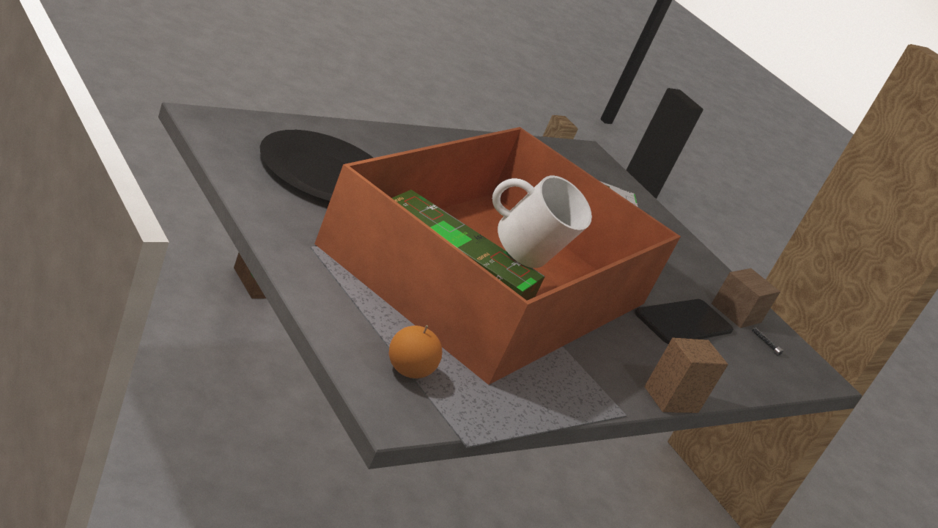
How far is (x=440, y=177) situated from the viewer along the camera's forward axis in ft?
5.247

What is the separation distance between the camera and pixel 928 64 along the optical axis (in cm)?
240.3

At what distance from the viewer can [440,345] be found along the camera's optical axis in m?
1.280

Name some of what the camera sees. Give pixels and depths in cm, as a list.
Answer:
- phone (684, 320): 164.3 cm
- plate (309, 159): 163.6 cm

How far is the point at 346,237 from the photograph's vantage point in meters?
1.419

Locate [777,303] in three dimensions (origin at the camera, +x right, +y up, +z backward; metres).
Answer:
(0.733, -0.095, -2.713)

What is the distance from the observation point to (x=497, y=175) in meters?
1.740

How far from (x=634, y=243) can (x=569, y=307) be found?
0.273 m

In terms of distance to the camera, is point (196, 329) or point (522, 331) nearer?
point (522, 331)

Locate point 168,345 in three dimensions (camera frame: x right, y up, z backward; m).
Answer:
(-0.678, -0.184, -2.571)

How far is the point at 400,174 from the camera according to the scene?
150.9 cm

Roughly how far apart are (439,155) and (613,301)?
309mm

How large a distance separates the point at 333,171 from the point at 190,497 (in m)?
0.899

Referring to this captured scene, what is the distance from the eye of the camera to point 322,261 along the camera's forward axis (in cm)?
142.7

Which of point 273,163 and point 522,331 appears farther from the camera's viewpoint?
point 273,163

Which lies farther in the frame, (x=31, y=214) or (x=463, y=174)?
(x=463, y=174)

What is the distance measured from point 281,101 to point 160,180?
0.800m

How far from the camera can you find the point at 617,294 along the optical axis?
60.00 inches
